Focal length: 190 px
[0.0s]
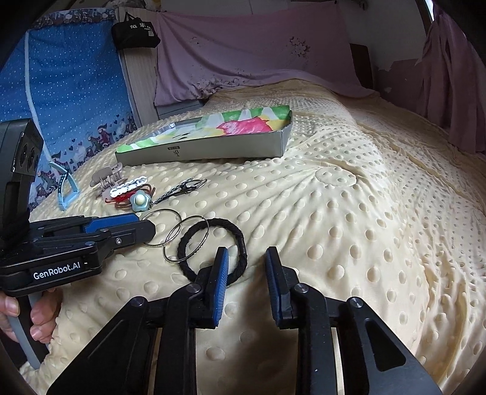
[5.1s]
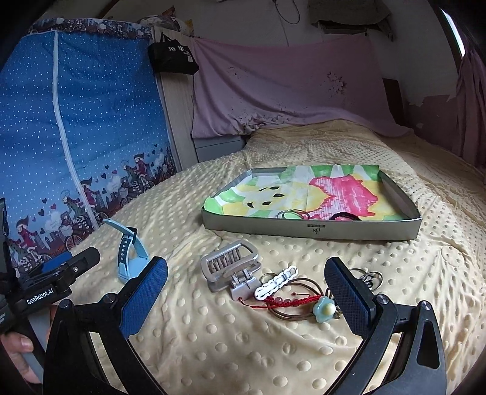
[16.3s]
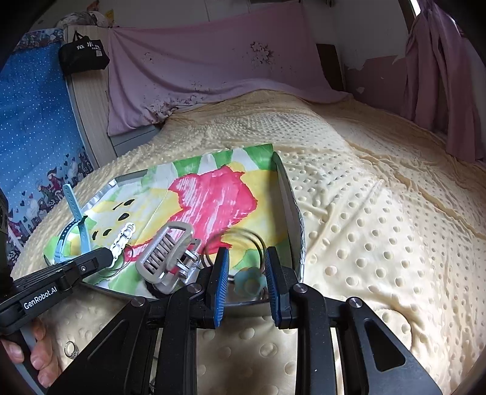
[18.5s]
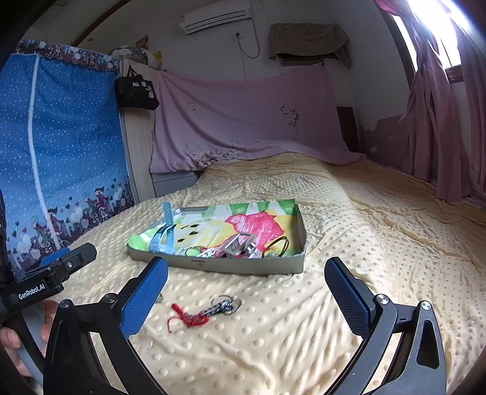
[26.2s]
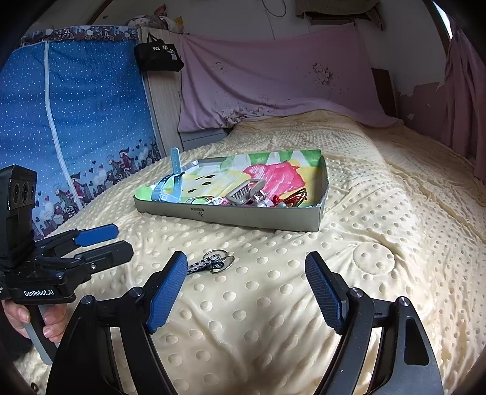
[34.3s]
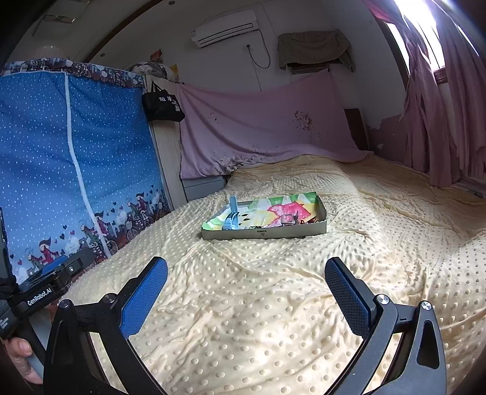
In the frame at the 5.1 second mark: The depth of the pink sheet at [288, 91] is 131.4 centimetres.
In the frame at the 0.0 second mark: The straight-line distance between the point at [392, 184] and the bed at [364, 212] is 11.3 centimetres.
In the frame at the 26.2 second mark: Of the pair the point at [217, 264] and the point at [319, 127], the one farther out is the point at [319, 127].
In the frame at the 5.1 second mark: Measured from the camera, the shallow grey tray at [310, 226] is 22.8 centimetres away.
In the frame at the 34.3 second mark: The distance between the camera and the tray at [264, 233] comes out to 46.1 centimetres.
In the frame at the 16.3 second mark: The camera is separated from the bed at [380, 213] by 17.2 centimetres.
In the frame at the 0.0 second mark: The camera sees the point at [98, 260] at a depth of 8.3 centimetres.
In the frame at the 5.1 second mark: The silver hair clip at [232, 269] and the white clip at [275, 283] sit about 4.5 centimetres from each other.
